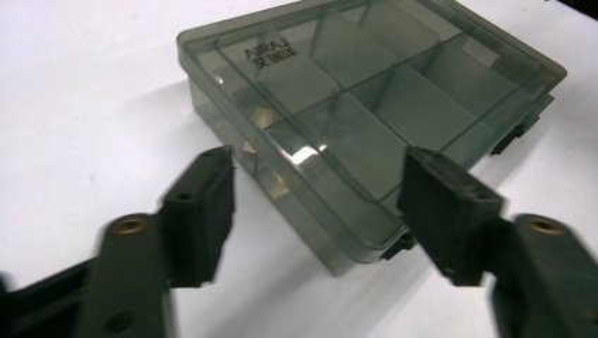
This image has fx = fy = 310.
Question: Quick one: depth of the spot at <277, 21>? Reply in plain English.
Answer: Somewhere near 0.18m.

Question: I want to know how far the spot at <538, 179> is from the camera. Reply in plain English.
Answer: I'd say 0.20m.

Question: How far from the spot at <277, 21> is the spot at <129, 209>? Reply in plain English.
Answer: ~0.13m

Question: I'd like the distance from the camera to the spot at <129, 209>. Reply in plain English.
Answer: Looks like 0.14m.

